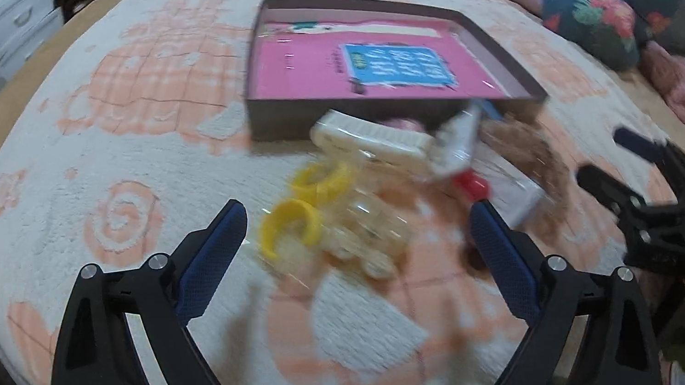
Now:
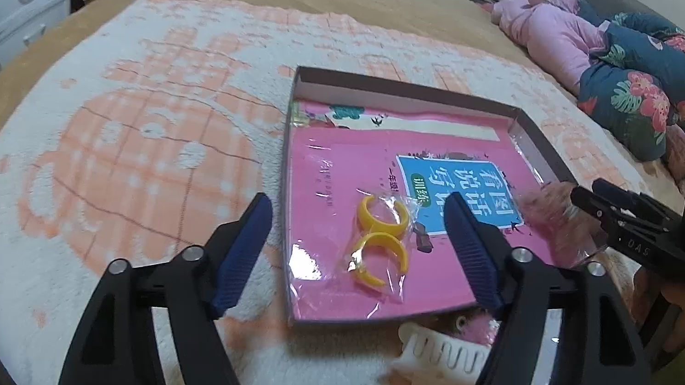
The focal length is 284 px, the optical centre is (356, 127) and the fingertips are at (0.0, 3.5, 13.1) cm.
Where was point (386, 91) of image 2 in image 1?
[335, 7]
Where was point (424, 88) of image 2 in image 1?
[367, 0]
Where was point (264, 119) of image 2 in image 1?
[243, 36]
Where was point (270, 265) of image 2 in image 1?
[242, 107]
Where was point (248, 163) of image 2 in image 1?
[231, 58]
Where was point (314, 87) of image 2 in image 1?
[278, 11]
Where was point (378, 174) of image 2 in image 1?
[325, 54]
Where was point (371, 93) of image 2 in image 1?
[323, 10]
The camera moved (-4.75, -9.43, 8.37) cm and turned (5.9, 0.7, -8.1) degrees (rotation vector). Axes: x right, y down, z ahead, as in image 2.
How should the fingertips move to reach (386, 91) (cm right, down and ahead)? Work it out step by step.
Match in image 1: (335, 7)
Lens distortion: too large to triangulate
Depth by eye ≈ 30.4 cm
Right of the camera = (x − centre x) × depth ÷ focal length = (386 − 356) × 30.4 ÷ 284 = 3.2 cm
Down from the camera = (y − centre y) × depth ÷ focal length = (91 − 127) × 30.4 ÷ 284 = -3.9 cm
From the fingertips = (right, down, depth) − fingertips = (3.2, -3.9, 30.4) − (0.0, 3.5, 13.1) = (3.2, -7.4, 17.3) cm
Would closing now pinch that exact spot? no
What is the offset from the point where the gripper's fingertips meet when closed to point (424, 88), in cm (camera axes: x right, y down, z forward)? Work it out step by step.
Match in image 1: (367, 0)
Lens distortion: too large to triangulate
Depth by eye ≈ 31.0 cm
Right of the camera ≈ 7.6 cm
Down from the camera ≈ -4.4 cm
From the fingertips = (right, down, depth) − fingertips = (7.6, -4.4, 31.0) − (0.0, 3.5, 13.1) = (7.6, -7.9, 17.9) cm
Would closing now pinch that exact spot? no
